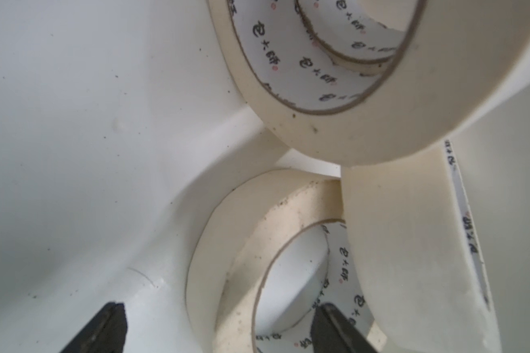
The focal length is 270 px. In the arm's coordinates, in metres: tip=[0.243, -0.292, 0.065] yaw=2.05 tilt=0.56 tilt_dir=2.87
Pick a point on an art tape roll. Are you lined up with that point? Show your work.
Art tape roll: at (287, 203)
Going straight down, the gripper lands at: (213, 300)
Error right in the picture ≈ 0.032 m
Error up in the picture ≈ 0.033 m
Picture right, in the arm's axes = (cos(yaw), sin(yaw)) = (cos(2.05), sin(2.05)) = (-0.461, 0.887)
Picture up, in the arm's axes = (-sin(yaw), cos(yaw)) = (-0.887, -0.461)
Move = error right · picture right + error up · picture up = 0.032 · (-0.461, 0.887) + 0.033 · (-0.887, -0.461) = (-0.044, 0.013) m
New position = tip + move = (0.243, -0.292) + (-0.044, 0.013) = (0.199, -0.279) m
Length of the move = √((-0.044)² + 0.013²) = 0.046 m
Lined up (within 0.02 m)? 0.046 ≥ 0.02, so no
